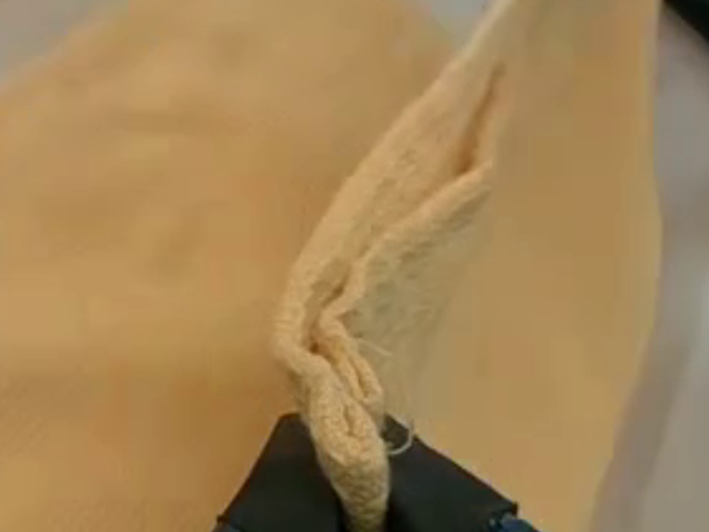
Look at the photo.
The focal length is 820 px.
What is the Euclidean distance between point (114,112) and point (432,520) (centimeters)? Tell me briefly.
My estimate is 26 cm.

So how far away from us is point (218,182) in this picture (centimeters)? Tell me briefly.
Estimated at 31 cm.

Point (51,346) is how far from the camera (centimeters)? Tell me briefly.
Looks like 25 cm.

